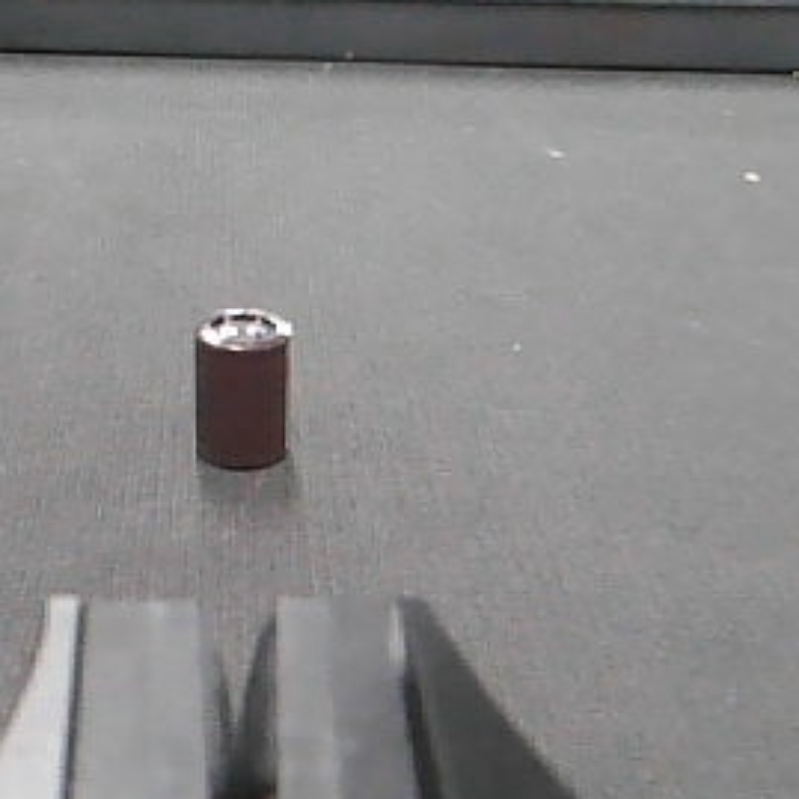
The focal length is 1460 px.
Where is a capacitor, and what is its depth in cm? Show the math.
Location: (245, 387)
Edges: (238, 471), (245, 311)
Size in pixels = sqrt((245 - 238)^2 + (471 - 311)^2) = 160 px
Real size: about 4.9 cm
Depth = focal length * real size / size in pixels = 1460 * 4.9 / 160 = 44.7 cm
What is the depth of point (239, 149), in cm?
73.5
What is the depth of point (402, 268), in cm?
59.9
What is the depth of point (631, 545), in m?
0.417
